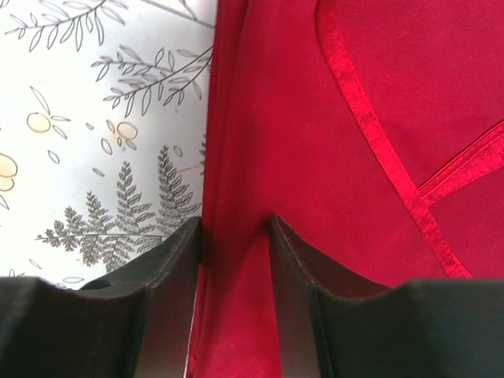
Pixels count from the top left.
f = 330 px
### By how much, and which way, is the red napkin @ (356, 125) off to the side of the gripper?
Right by 54 mm.

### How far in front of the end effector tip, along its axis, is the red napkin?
30 mm.

